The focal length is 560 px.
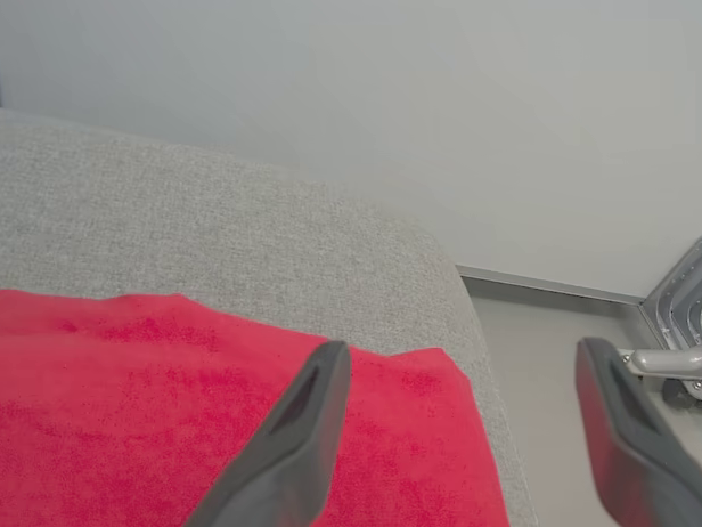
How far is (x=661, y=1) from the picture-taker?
56.9cm

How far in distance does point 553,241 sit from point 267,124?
0.427m

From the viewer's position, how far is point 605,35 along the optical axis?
23.41 inches

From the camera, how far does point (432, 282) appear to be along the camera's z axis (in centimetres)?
33.0

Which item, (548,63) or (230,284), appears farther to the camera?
(548,63)

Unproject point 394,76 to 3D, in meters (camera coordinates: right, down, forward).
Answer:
(0.048, -0.200, 0.621)

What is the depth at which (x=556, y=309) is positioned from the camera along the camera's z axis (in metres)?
0.906

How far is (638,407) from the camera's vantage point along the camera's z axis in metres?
0.082

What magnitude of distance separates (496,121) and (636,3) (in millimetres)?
191

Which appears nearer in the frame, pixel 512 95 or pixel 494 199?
pixel 512 95

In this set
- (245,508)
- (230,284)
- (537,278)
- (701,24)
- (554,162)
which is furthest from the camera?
(537,278)

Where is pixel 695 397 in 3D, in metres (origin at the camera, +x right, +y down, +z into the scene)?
(0.547, 0.212, 0.806)

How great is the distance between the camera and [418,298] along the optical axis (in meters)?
0.312

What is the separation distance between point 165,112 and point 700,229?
74.8 centimetres

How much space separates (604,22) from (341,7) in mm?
278

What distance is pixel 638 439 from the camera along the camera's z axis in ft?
0.246

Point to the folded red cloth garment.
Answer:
(68, 491)

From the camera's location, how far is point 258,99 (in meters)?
0.631
